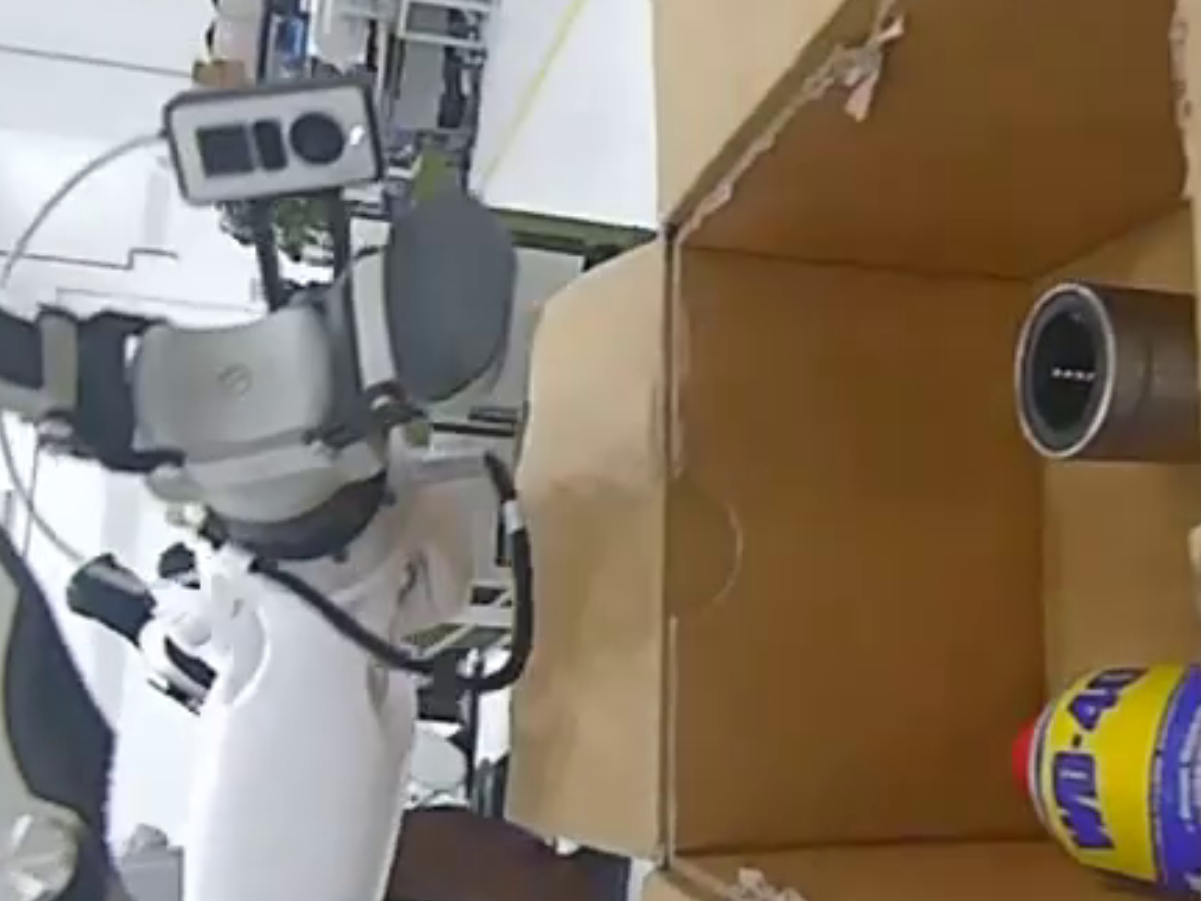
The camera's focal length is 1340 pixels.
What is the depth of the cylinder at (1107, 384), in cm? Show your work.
Actual size ≈ 5.0 cm
Endpoints: (1107, 285), (1107, 463)
Size in the image = 463 - 285 = 178 px
Distance from the camera = focal length * actual size / size in the image = 1340 * 5.0 / 178 = 37.6 cm
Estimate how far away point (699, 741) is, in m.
0.475
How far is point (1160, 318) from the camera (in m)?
0.365
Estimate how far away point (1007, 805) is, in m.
0.501
